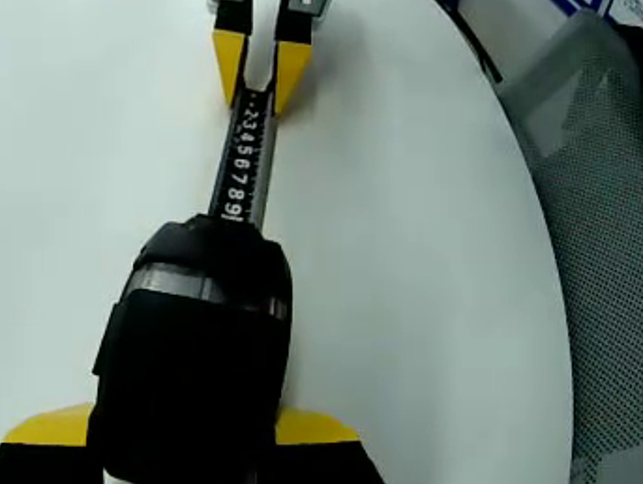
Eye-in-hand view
Prompt: Find the depth of the spot at column 437, row 241. Use centimetres. Just the number.
Response: 23.6

Prompt: Please report the distance between the lens and the spot at column 379, row 154. Use centimetres. Just the number.
Response: 26.1

Prompt: Tell me how far it is between the case near column 192, row 349 and the spot at column 334, row 96. Use centimetres. Just the number.
Response: 24.4

Prompt: What's the range from the camera to the case near column 192, row 349? Use centimetres. Just the number.
Response: 8.1

Prompt: What's the range from the camera to the spot at column 334, row 96? Use centimetres. Just the number.
Response: 28.3

Prompt: I'd like the distance from the camera to the spot at column 411, row 152. Use centimetres. Just the number.
Response: 27.3

Prompt: Is the spot at column 195, row 194 in excess of 8 centimetres from the lens?
Response: yes

Prompt: Out of the spot at column 300, row 252 and the spot at column 169, row 15, which one is the farther away?
Response: spot at column 169, row 15

